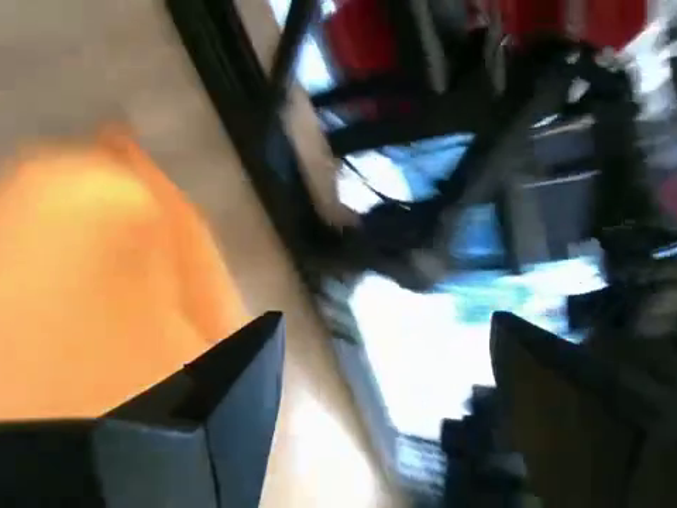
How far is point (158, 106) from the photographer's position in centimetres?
34.8

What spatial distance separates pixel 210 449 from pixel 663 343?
221 millimetres

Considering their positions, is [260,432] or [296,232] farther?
[296,232]

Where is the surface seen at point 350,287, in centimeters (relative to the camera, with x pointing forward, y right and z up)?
(47.4, 1.3, -3.4)

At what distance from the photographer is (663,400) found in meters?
0.064

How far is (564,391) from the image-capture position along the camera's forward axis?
0.072m

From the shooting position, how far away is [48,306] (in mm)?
245

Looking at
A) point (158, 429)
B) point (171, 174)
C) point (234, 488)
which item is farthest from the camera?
point (171, 174)

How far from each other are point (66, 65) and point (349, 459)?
41.1 centimetres

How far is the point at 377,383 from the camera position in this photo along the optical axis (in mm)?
538

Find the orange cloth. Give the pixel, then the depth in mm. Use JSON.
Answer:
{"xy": [58, 282], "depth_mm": 252}

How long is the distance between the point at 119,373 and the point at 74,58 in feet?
0.657

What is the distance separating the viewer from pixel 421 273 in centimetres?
42.5

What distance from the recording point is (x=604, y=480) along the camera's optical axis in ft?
0.209

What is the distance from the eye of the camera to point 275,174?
1.412 feet

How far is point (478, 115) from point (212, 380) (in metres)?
0.719

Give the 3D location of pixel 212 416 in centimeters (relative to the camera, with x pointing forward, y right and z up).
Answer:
(6.1, -1.7, -2.2)

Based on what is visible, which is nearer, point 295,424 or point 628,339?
point 628,339
